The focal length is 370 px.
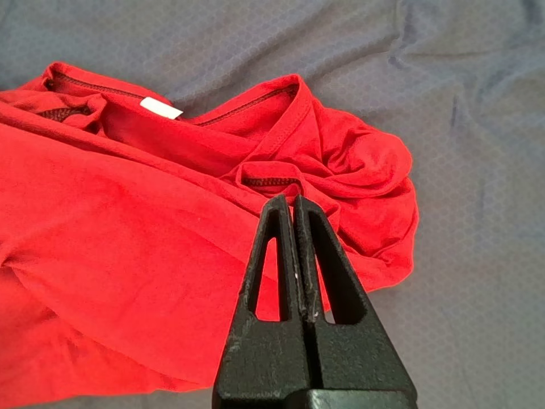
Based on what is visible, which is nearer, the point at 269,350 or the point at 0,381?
the point at 269,350

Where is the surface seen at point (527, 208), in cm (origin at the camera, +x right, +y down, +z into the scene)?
(21.2, 0.3, 30.9)

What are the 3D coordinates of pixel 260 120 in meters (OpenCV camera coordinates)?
(-0.010, -0.068, 0.292)

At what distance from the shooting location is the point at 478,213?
0.308m

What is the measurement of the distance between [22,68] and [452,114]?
36.9 cm

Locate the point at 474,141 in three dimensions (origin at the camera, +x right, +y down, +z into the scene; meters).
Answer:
(0.170, -0.053, 0.312)

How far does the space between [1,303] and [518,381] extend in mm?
403

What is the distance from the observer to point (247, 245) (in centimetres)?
23.3

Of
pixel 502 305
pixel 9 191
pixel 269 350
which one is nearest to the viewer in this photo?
pixel 269 350

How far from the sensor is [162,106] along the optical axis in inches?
11.10

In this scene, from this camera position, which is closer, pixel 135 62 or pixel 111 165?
pixel 111 165

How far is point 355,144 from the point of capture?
0.288 m

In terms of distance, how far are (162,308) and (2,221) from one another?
11.7 cm

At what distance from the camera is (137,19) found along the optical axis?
31.1cm

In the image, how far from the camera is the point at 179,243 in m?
0.249

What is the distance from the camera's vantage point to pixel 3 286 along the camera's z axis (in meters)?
0.242

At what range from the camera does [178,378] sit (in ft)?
0.803

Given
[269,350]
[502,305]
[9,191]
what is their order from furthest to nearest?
[502,305]
[9,191]
[269,350]

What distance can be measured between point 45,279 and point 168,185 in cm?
10.2

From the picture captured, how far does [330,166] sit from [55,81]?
0.229 meters

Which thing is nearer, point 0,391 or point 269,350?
point 269,350

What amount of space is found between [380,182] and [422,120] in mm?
81

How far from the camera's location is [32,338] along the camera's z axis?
0.249m
